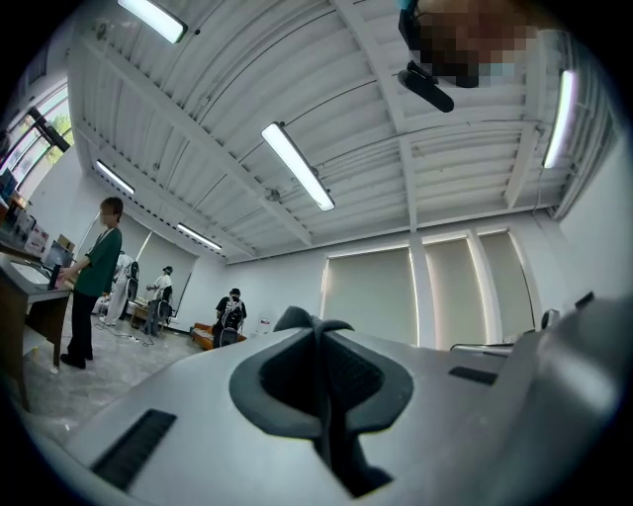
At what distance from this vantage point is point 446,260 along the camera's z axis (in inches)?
77.91

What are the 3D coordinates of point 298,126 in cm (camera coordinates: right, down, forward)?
(-17.5, -134.5, 129.4)

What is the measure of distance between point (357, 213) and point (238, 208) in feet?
7.17

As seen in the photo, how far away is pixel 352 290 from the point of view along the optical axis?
2617 mm

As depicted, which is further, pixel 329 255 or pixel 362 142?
pixel 329 255

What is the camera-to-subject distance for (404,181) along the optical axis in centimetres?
168.8

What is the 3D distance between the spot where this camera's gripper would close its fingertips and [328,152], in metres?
1.89

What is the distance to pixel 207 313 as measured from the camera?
14.138 feet

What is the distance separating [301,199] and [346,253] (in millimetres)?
1371

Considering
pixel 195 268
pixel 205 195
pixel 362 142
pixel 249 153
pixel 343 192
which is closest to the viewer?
pixel 362 142

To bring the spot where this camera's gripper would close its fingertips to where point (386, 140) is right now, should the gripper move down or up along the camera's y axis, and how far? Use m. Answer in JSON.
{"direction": "up", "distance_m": 1.101}

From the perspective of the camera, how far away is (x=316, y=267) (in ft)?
10.33

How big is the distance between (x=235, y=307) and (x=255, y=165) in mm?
2311

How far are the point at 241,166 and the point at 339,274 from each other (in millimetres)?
2457

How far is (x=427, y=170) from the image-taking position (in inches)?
58.09

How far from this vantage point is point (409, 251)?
2338 millimetres

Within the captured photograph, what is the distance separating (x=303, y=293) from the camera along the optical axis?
301.0cm

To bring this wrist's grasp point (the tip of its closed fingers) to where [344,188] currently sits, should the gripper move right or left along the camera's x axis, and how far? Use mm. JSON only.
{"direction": "right", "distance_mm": 409}

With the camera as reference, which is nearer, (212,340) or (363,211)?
(363,211)

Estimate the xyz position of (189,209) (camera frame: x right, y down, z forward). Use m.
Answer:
(-2.794, -0.987, 2.695)

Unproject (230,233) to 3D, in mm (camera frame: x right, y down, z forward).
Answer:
(-2151, -500, 3538)

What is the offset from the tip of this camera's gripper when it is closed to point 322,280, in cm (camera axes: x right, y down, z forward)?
(15.2, 48.3, 281.0)

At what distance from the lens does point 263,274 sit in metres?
3.84

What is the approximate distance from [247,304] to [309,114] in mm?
4047

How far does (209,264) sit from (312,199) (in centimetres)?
453.3

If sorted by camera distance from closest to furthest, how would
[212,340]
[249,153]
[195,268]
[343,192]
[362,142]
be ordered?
1. [362,142]
2. [249,153]
3. [343,192]
4. [212,340]
5. [195,268]
